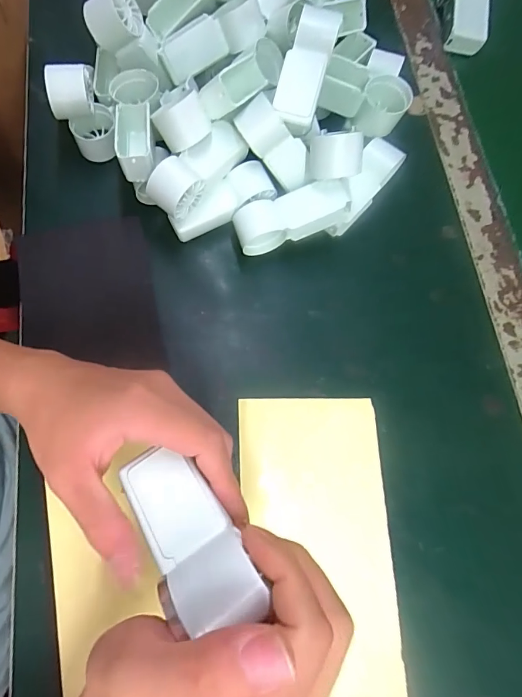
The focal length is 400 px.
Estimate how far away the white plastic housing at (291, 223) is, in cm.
33.7
